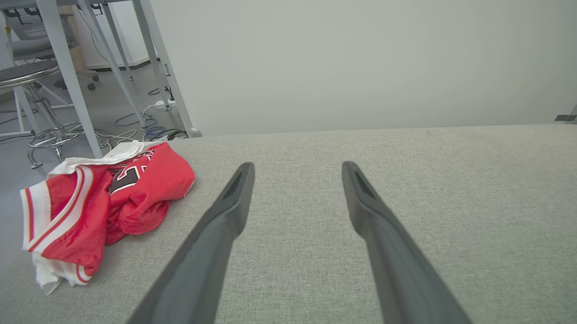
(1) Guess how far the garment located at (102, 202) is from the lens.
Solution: It's roughly 10.2 in from the lens.
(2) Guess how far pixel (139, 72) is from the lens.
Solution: It's roughly 98.3 in from the lens.
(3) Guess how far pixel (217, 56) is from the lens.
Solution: It's roughly 24.0 in from the lens.
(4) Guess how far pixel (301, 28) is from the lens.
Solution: It's roughly 21.4 in from the lens.
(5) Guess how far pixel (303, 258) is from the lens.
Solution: It's roughly 9.3 in from the lens.
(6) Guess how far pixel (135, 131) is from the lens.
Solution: It's roughly 51.9 in from the lens.
